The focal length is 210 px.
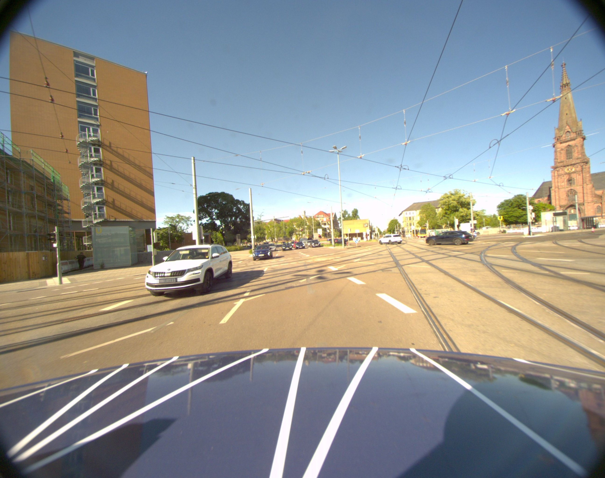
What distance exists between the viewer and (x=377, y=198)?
71.3 feet

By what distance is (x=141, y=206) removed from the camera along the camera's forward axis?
42.7m

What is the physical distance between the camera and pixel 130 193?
41735mm

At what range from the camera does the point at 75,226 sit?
37.4 meters

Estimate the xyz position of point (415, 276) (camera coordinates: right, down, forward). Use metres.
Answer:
(4.58, 1.44, 8.75)

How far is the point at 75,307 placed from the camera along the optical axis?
6.85m

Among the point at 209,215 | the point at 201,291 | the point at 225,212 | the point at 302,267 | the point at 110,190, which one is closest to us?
the point at 201,291

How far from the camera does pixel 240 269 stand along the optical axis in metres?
14.2

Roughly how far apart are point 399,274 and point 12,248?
33.3 meters

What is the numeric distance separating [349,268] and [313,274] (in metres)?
2.20

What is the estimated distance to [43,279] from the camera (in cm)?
1579

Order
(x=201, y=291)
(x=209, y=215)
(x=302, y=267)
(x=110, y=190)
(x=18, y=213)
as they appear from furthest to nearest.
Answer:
(x=209, y=215) → (x=110, y=190) → (x=18, y=213) → (x=302, y=267) → (x=201, y=291)

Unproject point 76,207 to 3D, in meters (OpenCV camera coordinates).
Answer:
(-39.81, -5.86, 37.29)

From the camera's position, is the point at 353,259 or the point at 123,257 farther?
the point at 123,257

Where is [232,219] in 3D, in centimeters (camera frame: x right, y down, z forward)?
(-2347, -718, 6960)

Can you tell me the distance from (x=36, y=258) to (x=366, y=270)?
76.4ft

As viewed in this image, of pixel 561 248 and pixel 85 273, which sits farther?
pixel 85 273

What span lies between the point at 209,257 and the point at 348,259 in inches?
427

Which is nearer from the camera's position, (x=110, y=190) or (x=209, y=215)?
(x=110, y=190)

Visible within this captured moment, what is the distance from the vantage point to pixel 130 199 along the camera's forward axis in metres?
41.7

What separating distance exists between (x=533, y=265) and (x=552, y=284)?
167 inches

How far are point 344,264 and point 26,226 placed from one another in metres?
30.7

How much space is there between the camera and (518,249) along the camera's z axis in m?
16.3
